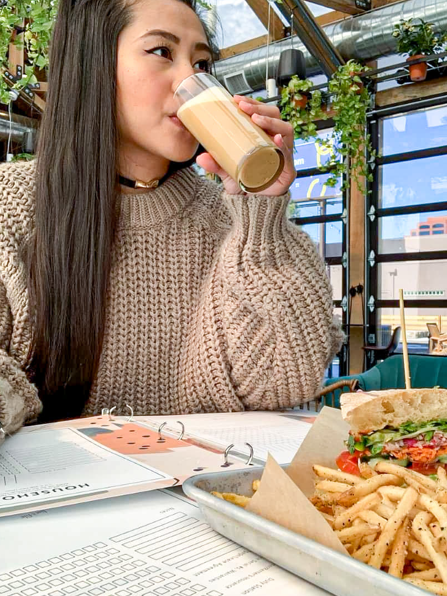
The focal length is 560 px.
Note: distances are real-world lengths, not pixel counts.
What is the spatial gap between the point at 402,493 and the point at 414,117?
7287 millimetres

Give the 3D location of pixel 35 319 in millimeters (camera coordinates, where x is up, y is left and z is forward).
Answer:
(-47, 424, 1266)

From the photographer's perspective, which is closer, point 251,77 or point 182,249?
point 182,249

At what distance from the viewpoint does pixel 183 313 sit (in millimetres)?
1409

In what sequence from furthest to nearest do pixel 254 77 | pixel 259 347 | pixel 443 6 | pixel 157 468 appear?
pixel 254 77 > pixel 443 6 > pixel 259 347 > pixel 157 468

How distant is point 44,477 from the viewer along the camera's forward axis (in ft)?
2.18

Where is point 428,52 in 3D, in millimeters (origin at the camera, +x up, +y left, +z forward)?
(2542, -2126, 5794)

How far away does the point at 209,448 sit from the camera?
832 millimetres

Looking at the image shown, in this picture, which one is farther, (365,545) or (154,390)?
(154,390)

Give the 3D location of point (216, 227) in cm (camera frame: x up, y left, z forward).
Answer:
(19, 2, 153)

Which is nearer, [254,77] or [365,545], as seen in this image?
[365,545]

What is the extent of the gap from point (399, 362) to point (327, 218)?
3819 mm

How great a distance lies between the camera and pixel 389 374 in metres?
4.17

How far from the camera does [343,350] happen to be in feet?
24.3

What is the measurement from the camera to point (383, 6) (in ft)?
20.3

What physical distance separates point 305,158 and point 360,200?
116 cm

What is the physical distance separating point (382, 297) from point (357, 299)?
1.03 feet

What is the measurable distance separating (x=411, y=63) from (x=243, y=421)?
224 inches

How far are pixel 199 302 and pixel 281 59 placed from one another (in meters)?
4.35

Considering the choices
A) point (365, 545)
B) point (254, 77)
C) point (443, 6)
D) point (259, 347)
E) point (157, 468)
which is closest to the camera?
point (365, 545)

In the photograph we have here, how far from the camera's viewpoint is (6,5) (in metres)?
2.18

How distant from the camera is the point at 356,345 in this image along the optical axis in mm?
7235

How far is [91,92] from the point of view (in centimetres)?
134
